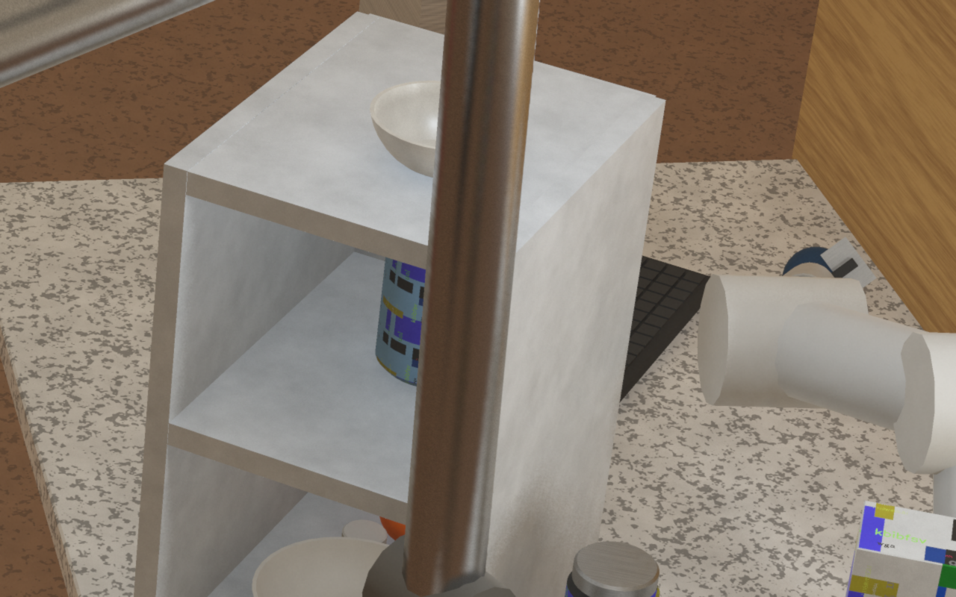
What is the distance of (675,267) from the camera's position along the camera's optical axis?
2976mm

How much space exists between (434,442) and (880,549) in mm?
297

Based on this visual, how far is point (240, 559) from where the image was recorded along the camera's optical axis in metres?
2.488

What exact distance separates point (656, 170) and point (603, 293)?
838mm

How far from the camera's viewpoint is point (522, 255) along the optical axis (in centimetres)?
214.9

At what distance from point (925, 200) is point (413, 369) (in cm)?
76.1

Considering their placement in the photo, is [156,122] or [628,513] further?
[156,122]

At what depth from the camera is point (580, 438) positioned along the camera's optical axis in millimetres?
2411

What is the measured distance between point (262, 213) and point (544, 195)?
0.191 meters

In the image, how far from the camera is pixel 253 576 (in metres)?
2.477

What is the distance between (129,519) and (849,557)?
0.571 m

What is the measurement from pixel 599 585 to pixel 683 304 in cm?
66.9

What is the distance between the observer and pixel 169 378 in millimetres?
2263

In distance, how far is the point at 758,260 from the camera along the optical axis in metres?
3.041

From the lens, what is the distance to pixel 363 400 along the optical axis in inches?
91.93

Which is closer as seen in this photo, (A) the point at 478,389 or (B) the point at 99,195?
(A) the point at 478,389

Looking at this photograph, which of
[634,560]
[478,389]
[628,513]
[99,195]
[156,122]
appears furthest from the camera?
[156,122]

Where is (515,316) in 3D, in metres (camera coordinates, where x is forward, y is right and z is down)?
(2.174, 0.025, 0.012)

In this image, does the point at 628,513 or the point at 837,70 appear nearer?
the point at 628,513

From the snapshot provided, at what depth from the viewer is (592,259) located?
230.3cm

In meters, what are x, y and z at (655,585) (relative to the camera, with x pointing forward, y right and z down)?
(2.307, 0.124, 0.201)

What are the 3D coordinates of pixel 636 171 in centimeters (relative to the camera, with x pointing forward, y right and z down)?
(234.2, 11.3, -9.1)

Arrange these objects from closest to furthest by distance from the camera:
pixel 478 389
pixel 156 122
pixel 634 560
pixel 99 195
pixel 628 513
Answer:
1. pixel 478 389
2. pixel 634 560
3. pixel 628 513
4. pixel 99 195
5. pixel 156 122
